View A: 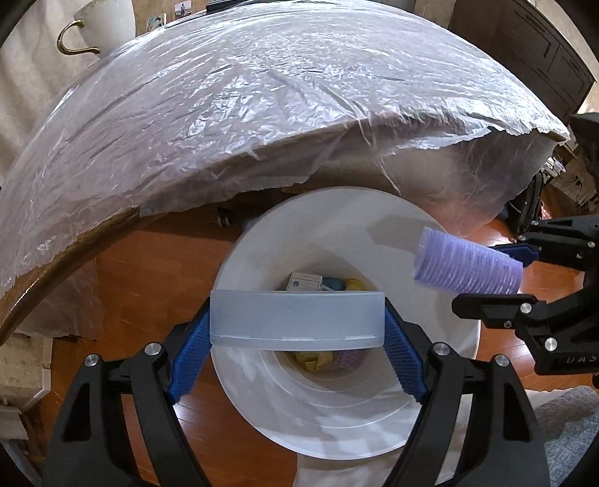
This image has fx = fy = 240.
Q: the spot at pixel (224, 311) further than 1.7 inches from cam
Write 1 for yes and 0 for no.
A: 1
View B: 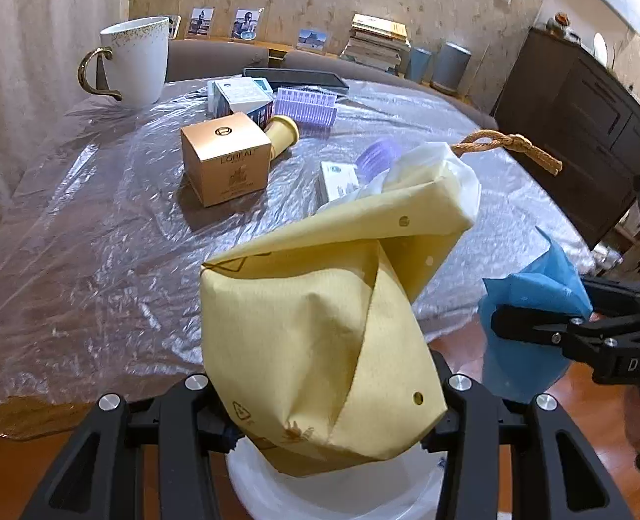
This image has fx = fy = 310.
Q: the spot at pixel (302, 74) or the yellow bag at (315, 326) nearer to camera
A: yellow bag at (315, 326)
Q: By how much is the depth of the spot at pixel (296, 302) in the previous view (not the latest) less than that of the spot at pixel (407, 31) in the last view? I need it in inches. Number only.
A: 37.1
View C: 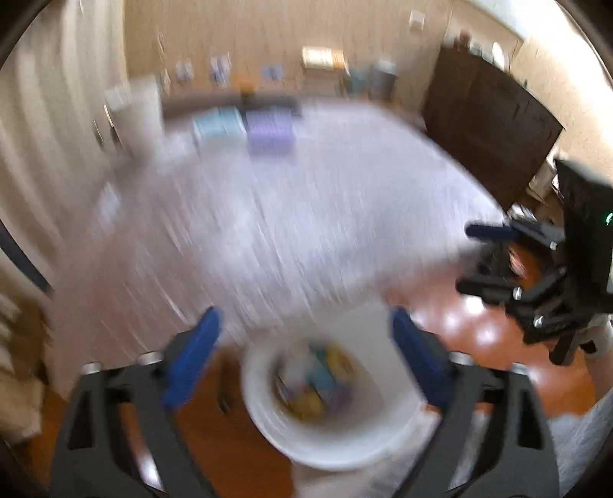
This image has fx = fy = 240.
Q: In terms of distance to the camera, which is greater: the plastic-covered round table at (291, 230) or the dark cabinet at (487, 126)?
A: dark cabinet
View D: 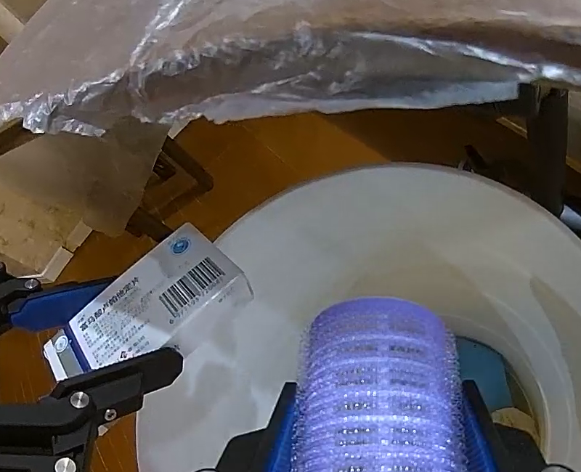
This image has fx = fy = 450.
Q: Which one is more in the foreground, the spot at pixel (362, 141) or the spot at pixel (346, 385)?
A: spot at pixel (346, 385)
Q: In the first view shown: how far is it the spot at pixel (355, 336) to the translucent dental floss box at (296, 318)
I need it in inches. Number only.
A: 1.1
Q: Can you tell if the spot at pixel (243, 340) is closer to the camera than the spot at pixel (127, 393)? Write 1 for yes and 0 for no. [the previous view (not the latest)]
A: 0
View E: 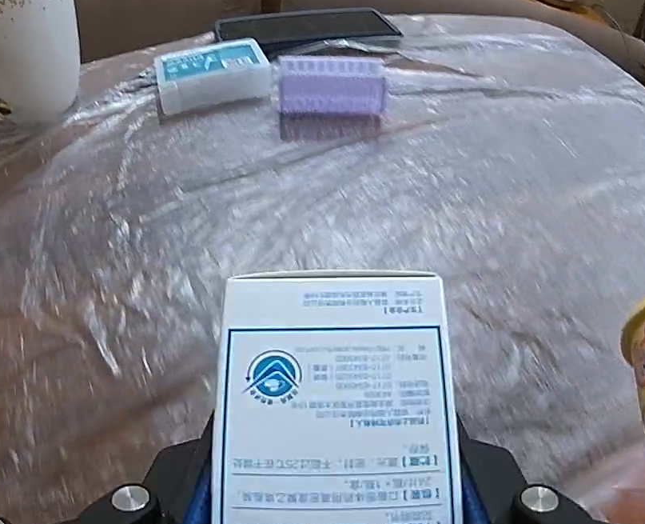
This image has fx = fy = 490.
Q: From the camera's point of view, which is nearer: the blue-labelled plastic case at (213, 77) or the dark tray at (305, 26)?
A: blue-labelled plastic case
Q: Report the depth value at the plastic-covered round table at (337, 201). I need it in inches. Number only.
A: 10.2
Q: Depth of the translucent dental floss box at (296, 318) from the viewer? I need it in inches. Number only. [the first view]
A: 3.9
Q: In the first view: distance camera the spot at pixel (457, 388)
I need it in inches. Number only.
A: 1.8
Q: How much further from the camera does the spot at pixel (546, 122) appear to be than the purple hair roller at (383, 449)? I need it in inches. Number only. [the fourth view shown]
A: 17.6
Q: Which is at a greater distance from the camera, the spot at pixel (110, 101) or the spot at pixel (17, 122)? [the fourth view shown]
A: spot at pixel (17, 122)
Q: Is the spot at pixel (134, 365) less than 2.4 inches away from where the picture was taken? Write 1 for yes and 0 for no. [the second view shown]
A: 0
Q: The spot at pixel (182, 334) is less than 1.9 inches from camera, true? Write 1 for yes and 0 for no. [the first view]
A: 0
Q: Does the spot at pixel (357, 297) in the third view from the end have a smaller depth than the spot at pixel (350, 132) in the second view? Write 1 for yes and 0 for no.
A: 1
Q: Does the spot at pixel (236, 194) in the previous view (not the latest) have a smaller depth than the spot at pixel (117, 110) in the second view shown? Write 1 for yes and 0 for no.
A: 0
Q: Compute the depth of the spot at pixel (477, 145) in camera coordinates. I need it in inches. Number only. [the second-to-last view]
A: 43.6
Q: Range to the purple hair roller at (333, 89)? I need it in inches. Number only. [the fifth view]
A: 11.5
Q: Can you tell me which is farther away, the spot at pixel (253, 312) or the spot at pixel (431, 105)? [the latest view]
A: spot at pixel (431, 105)
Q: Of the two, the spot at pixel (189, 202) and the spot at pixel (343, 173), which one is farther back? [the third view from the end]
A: spot at pixel (343, 173)
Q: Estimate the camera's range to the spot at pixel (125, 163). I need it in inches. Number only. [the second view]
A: 10.1
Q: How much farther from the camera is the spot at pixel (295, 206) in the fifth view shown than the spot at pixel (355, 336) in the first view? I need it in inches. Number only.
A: 6.3
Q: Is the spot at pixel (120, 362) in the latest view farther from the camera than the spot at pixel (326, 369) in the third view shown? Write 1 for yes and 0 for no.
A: 0
